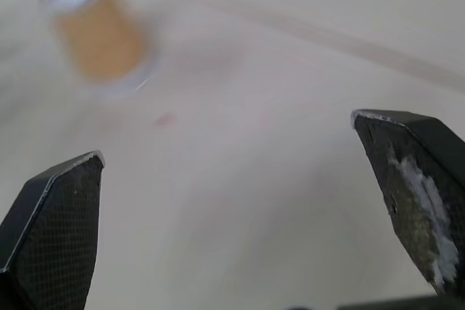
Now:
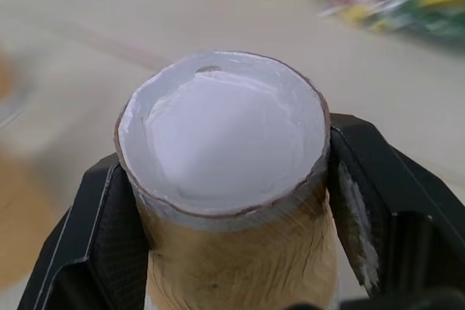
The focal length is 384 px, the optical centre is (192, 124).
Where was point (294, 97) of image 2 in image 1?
moved
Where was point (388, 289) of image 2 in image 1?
on the gripper
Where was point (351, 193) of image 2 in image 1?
on the gripper
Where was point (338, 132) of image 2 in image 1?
on the gripper
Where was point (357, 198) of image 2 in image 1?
on the gripper
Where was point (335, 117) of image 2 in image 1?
on the gripper
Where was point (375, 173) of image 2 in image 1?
on the gripper
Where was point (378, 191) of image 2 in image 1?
on the gripper
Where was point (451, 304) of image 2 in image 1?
on the gripper
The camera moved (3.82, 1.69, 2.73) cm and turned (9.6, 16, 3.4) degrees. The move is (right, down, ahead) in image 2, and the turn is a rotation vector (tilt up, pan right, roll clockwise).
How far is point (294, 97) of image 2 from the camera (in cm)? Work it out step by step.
In image 1: it moved, so can't triangulate
Depth by eye ~ 8.4 cm
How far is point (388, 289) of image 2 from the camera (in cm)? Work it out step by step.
In image 1: it moves with the camera, so can't triangulate
Depth by eye ~ 6.4 cm
